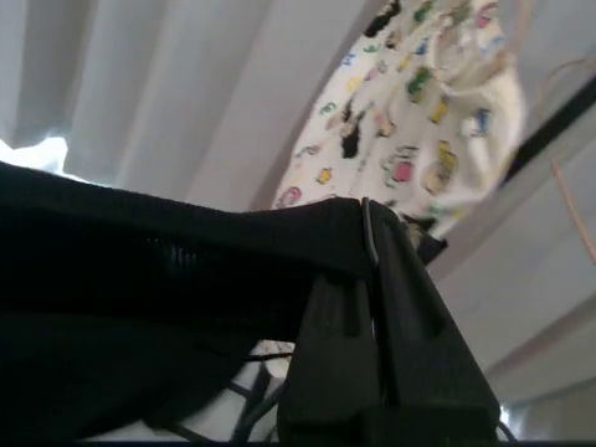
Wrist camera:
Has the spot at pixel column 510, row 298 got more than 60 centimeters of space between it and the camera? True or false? true
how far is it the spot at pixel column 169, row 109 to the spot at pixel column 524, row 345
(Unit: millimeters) approximately 1160 millimeters
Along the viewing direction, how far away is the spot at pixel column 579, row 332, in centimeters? approximately 103.0 centimeters
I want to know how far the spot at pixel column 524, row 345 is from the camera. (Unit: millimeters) approximately 1113 millimeters
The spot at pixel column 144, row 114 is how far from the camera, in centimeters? approximately 102.3 centimeters
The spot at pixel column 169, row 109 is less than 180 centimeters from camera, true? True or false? true
